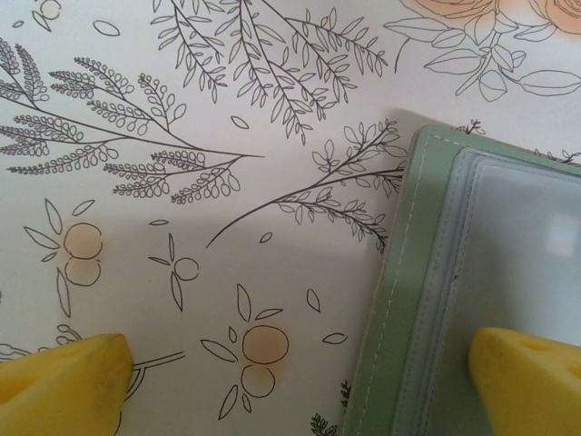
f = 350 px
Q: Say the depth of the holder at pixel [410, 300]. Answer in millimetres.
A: I'd estimate 92 millimetres.
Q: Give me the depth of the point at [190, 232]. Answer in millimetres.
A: Roughly 99 millimetres.
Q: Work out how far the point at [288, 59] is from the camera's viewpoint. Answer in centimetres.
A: Depth: 10.4 centimetres.
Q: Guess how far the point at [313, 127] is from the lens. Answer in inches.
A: It's 4.1 inches away.
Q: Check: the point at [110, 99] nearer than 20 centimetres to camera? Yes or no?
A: Yes
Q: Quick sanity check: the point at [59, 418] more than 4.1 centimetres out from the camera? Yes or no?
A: Yes
